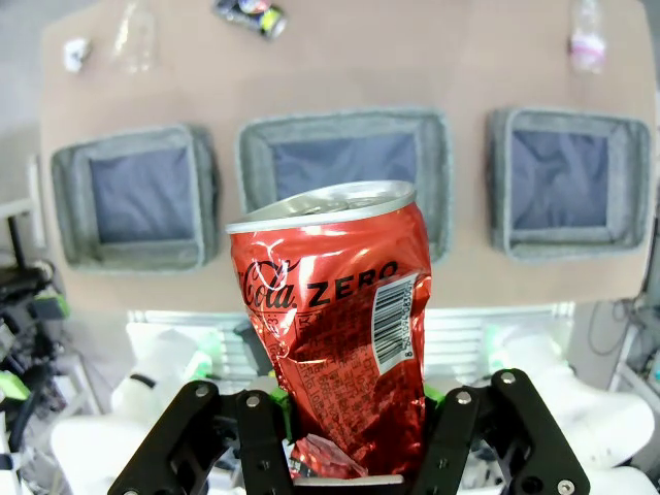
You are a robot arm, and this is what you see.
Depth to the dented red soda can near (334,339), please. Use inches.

4.0in

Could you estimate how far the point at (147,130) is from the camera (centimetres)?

48.3cm

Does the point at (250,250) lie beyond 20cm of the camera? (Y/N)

N

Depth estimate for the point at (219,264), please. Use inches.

24.4in

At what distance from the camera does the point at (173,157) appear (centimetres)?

56.5cm

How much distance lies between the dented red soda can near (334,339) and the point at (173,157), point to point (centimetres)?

56.1cm

